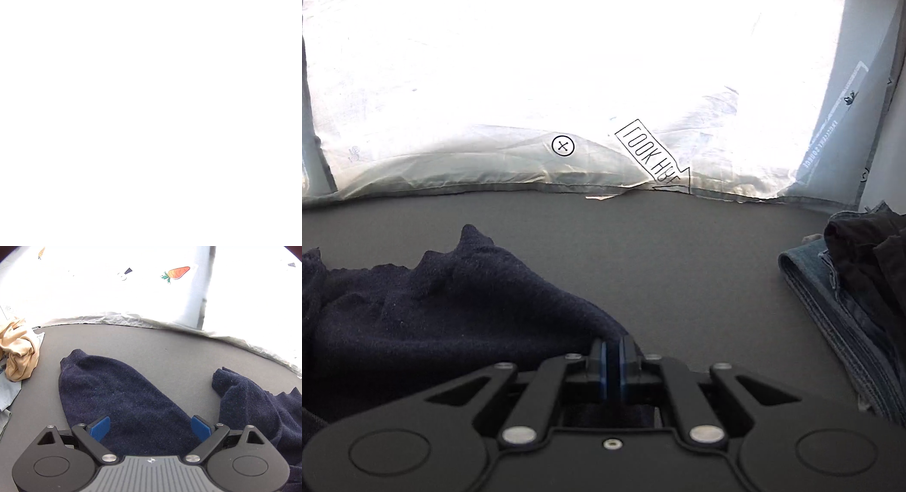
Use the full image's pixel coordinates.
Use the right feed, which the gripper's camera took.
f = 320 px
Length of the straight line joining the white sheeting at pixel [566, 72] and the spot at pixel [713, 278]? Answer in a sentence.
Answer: The white sheeting at pixel [566, 72] and the spot at pixel [713, 278] are 288 millimeters apart.
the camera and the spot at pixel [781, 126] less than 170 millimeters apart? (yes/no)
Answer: no
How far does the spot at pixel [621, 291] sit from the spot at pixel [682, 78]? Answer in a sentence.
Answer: From the spot at pixel [682, 78] to the spot at pixel [621, 291] it is 271 millimeters.
